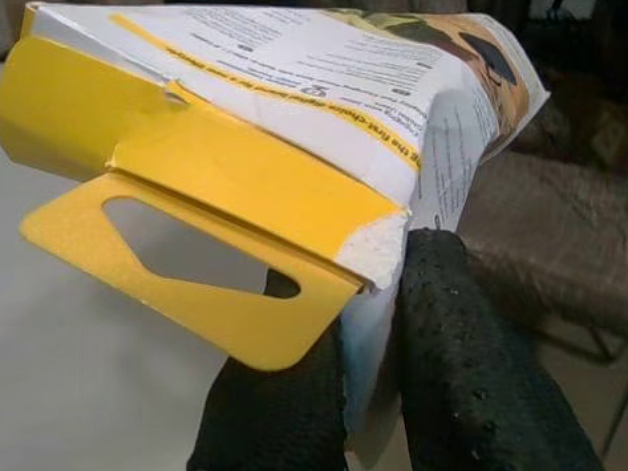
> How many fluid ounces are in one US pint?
16 fluid ounces
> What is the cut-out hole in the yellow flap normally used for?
Hanging it on a store hook
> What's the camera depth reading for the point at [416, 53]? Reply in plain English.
It's roughly 12.9 centimeters from the lens.
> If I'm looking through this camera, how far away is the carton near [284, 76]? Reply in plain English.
9.8 centimeters or so.
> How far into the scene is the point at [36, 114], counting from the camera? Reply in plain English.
Maybe 7.8 centimeters.
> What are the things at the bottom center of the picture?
They are the two dark, textured fingers of a gripper.
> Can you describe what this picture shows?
A crumpled yellow and white cardboard package with printed text is held between two dark gripper fingers, with a pale surface and brown furniture behind it.
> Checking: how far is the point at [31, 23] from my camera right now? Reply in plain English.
Roughly 8.0 centimeters.
